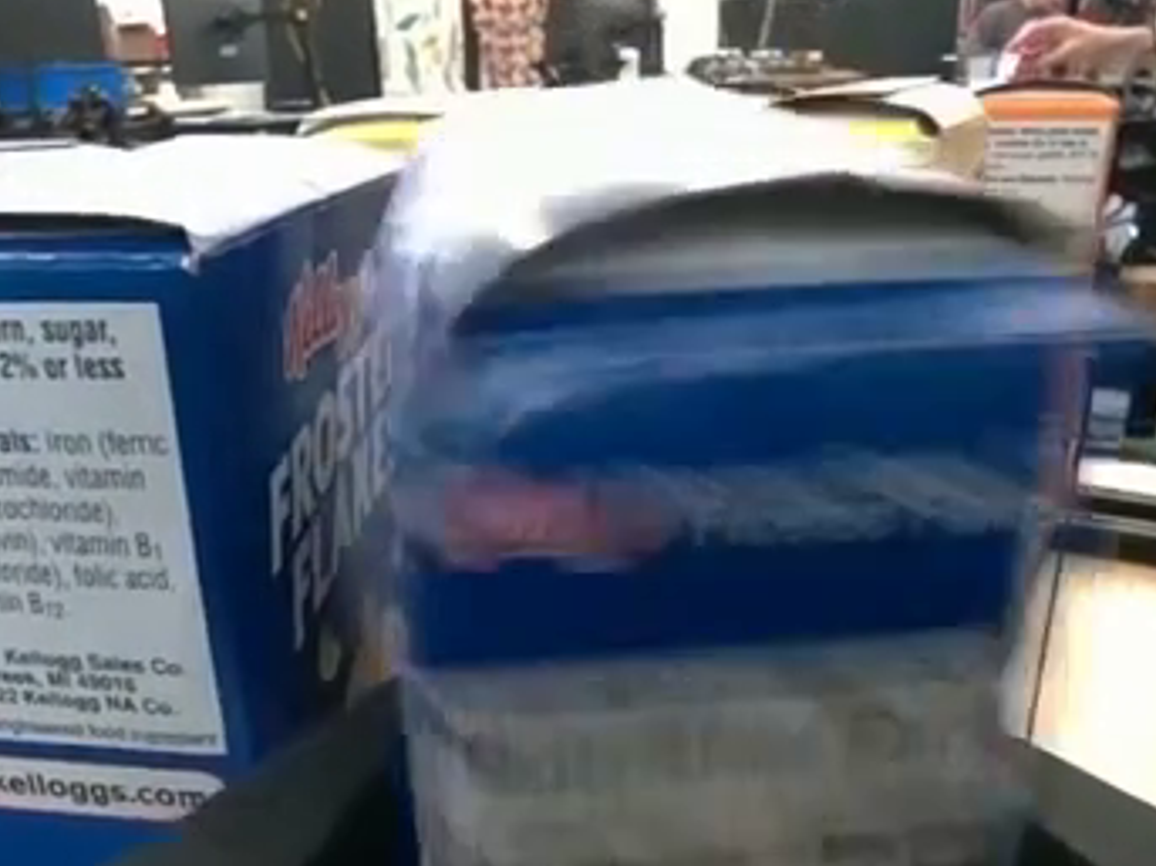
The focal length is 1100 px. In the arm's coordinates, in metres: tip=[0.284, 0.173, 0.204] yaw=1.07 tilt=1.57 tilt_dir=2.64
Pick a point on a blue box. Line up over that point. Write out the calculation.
Blue box: at (69, 375)
Going straight down, the gripper lands at: (660, 731)
Offset right in the image ≈ -0.048 m
Offset up in the image ≈ -0.009 m (measured in the arm's xy plane; from this camera angle, the point appears above the landing spot)
Image right, in the arm's axes = (cos(yaw), sin(yaw)) = (cos(1.07), sin(1.07)) = (0.480, 0.877)
Image up, in the arm's axes = (-sin(yaw), cos(yaw)) = (-0.877, 0.480)
Move = offset right · image right + offset up · image up = -0.048 · (0.480, 0.877) + (-0.009) · (-0.877, 0.480) = (-0.015, -0.046) m
Goal = tip + move = (0.284, 0.173) + (-0.015, -0.046) = (0.269, 0.127) m
Length of the move = √((-0.015)² + (-0.046)²) = 0.048 m
Lined up already (within 0.02 m)? 0.048 ≥ 0.02, so no
